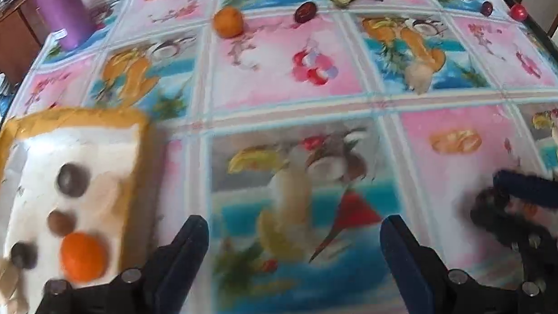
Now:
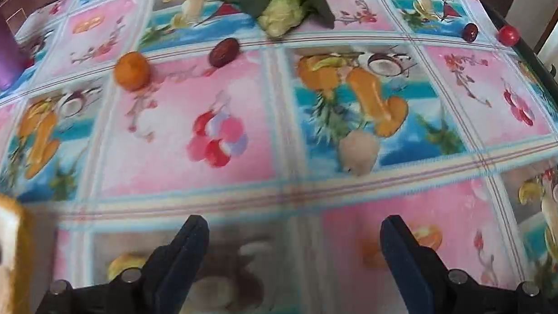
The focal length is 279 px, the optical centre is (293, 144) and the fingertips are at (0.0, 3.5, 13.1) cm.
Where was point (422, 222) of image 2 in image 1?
[466, 127]
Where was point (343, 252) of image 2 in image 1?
[417, 140]
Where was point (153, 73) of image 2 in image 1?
[245, 26]
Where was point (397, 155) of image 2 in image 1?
[443, 83]
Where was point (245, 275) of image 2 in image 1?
[352, 155]
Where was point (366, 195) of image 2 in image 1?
[426, 106]
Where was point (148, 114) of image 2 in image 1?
[248, 53]
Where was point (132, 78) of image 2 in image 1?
[232, 26]
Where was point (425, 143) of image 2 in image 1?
[461, 79]
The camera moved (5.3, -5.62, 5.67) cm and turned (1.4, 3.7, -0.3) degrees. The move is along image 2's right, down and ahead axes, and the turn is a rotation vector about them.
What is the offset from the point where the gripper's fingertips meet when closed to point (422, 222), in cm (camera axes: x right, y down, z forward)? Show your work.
In image 1: (466, 127)
Lens distortion: too large to triangulate
Depth by eye ≈ 15.2 cm
Right of the camera ≈ 7.9 cm
Down from the camera ≈ 4.7 cm
From the fingertips = (right, down, depth) − fingertips = (7.9, 4.7, 15.2) − (0.0, 3.5, 13.1) = (7.9, 1.2, 2.1) cm
If I closed now, would that point be between the fingertips? no
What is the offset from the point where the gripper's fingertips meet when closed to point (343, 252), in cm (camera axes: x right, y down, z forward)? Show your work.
In image 1: (417, 140)
Lens distortion: small
With the camera's turn undone = (417, 140) rotated by (-1.4, -3.7, 0.3) degrees = (396, 147)
Disparity in y = 147 − 252 = -105 px
Pixels from centre = 147 − 144 = 3 px
Depth = (focal length × move down − pixels from centre × move ahead) ÷ disparity = (279 × (-5.62) − 3 × 5.67) ÷ (-105) = (-1567.98 − 17.01) ÷ (-105) = -1584.99 ÷ (-105) = 15.1 cm
Right of the camera ≈ 2.9 cm
Down from the camera ≈ 6.2 cm
From the fingertips = (right, down, depth) − fingertips = (2.9, 6.2, 15.1) − (0.0, 3.5, 13.1) = (2.9, 2.7, 2.0) cm
If I closed now, would that point be between the fingertips? no
